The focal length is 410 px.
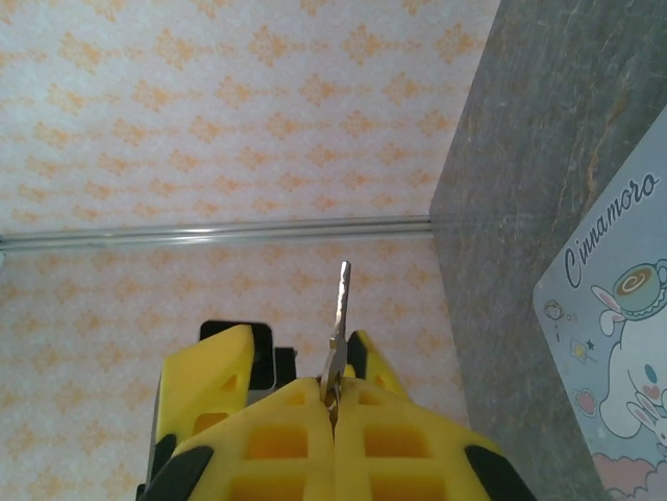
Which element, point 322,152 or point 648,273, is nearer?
point 648,273

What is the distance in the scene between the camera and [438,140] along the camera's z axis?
700 mm

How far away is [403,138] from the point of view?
693 mm

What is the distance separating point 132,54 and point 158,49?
37 millimetres

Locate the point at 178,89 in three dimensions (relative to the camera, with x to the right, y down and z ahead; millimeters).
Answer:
(-231, -229, 588)

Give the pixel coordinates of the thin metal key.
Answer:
(340, 308)

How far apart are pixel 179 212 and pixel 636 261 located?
817 millimetres

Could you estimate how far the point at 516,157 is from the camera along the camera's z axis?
1.494 ft

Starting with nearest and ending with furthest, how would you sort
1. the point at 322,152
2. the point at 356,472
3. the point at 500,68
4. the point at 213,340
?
1. the point at 356,472
2. the point at 213,340
3. the point at 500,68
4. the point at 322,152

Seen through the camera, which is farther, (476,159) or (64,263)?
(64,263)

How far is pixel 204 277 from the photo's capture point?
0.86m

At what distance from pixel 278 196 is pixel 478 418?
0.53 meters

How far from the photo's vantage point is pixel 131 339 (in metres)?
0.80

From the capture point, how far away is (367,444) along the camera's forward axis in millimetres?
70

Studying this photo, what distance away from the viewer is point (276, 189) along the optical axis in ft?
2.63

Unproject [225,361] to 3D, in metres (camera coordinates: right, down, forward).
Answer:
(-0.035, 0.036, 0.128)

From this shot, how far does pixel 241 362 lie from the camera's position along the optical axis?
0.13 metres

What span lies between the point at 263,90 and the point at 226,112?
74 mm
